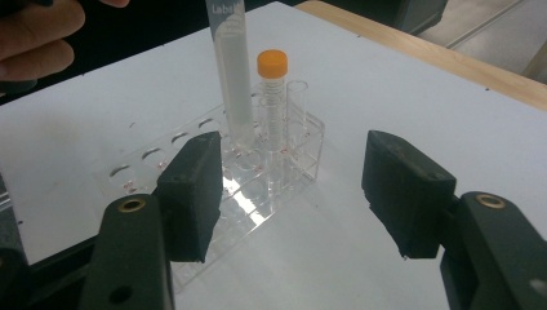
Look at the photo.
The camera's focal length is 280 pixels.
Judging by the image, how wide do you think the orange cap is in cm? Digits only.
2.0
